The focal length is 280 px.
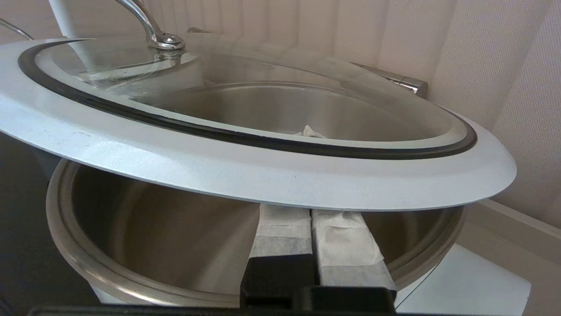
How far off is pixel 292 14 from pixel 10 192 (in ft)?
1.55

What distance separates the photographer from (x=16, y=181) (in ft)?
1.29

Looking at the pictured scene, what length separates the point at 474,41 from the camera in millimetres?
288

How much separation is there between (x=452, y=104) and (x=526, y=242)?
16.5 centimetres

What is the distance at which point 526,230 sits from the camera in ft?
0.96

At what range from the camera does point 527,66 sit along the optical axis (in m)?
0.26

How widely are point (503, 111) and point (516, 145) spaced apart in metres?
0.04

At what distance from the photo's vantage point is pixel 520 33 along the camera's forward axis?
0.848 ft

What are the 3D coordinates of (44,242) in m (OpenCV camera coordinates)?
(-0.258, 0.090, 0.302)

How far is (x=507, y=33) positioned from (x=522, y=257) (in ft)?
0.74

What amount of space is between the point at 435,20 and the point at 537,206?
0.740ft

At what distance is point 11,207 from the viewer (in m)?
0.35

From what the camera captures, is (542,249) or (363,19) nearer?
(542,249)

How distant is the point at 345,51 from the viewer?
408mm

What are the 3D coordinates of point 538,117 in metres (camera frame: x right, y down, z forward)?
(0.251, -0.041, 0.273)

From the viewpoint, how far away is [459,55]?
0.994 ft

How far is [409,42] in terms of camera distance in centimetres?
33.8

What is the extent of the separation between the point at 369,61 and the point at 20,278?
0.46 m

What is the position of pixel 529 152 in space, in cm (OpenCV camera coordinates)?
(25.3, -0.7, 28.4)
